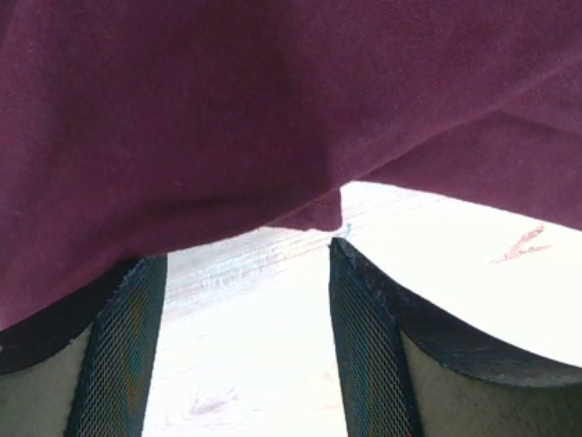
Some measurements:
nearer to lens (pixel [349, 255] / pixel [494, 285]): pixel [349, 255]
nearer to lens (pixel [359, 244] / pixel [10, 122]): pixel [10, 122]
pixel [539, 139] distance from lens (centimetres): 16.9
sensor-to-pixel [424, 178] distance (centimetres): 17.4
pixel [539, 139] → pixel [349, 255] length (centimetres): 7.9
depth at pixel [358, 217] (centimetres): 18.6
distance pixel [10, 122] to pixel [494, 285] (centimetres): 17.5
